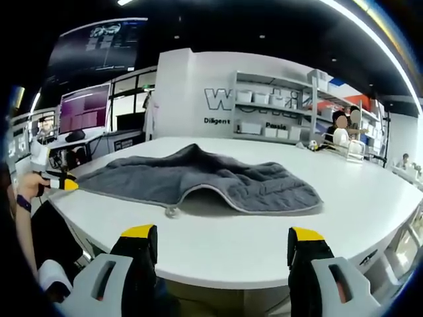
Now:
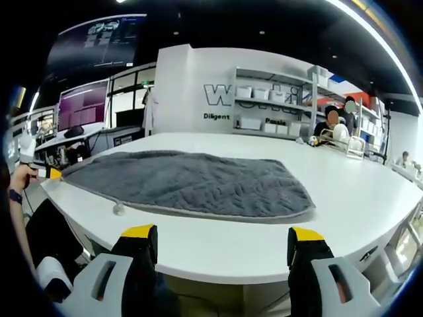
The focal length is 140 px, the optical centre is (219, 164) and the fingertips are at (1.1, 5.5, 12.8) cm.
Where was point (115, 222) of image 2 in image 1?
[119, 224]
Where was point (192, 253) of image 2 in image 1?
[193, 258]
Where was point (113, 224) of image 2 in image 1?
[116, 226]
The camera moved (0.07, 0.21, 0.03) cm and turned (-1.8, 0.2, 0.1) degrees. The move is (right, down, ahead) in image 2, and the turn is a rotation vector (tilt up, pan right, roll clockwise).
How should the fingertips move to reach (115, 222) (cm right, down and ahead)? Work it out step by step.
Same point in image 1: (119, 224)
Lens distortion: too large to triangulate
Estimated depth: about 16.1 cm
Right of the camera: about -16.2 cm
Down from the camera: about 9.0 cm
Offset = (right, down, depth) - fingertips = (-16.2, 9.0, 16.1) - (1.1, 5.5, 12.8) = (-17.3, 3.5, 3.3) cm
Between the fingers? no
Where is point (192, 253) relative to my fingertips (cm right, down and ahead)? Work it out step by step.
Same point in image 1: (193, 258)
Lens distortion: too large to triangulate
Estimated depth: about 14.0 cm
Right of the camera: about -3.2 cm
Down from the camera: about 10.5 cm
Offset = (right, down, depth) - fingertips = (-3.2, 10.5, 14.0) - (1.1, 5.5, 12.8) = (-4.3, 5.0, 1.2) cm
Between the fingers? no
